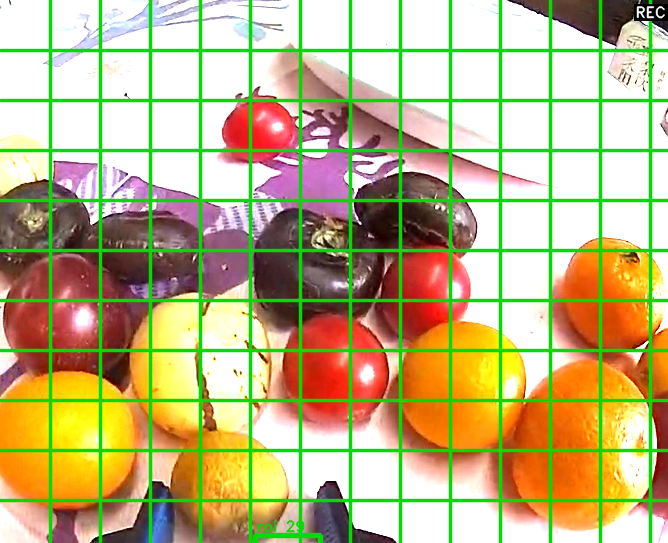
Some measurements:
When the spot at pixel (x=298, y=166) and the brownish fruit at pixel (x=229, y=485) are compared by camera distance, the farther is the spot at pixel (x=298, y=166).
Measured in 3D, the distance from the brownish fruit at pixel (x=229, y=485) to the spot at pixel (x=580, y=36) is 62.4 centimeters.
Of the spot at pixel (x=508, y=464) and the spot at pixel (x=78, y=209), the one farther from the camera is the spot at pixel (x=78, y=209).
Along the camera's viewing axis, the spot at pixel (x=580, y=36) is 49.3 centimeters out.
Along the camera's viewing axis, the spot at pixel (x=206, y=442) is 10.6 centimeters out.
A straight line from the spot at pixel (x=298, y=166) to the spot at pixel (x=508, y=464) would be 15.0 centimeters long.
